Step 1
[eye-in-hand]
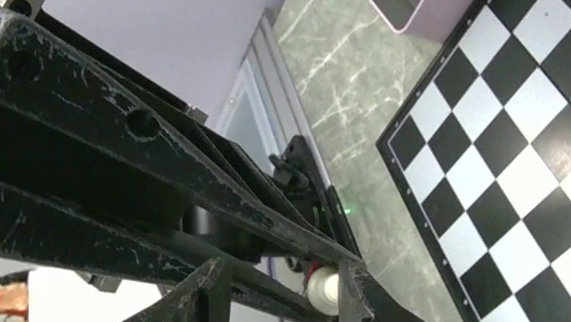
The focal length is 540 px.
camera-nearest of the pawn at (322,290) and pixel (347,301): pixel (347,301)
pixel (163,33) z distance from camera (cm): 69.2
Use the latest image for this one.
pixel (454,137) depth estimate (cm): 36.7
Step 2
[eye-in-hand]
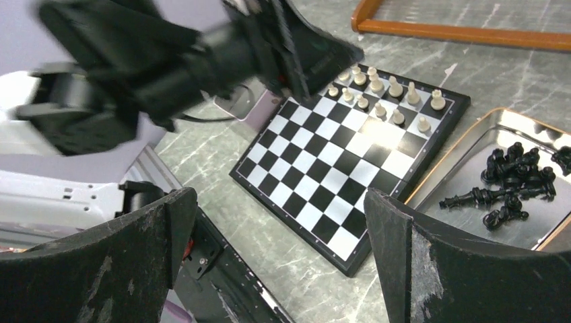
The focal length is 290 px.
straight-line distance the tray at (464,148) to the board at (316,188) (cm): 20.1
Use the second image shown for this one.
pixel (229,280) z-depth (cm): 46.1
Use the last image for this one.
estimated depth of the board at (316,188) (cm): 43.3
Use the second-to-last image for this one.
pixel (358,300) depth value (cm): 10.0
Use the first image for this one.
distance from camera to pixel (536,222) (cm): 30.1
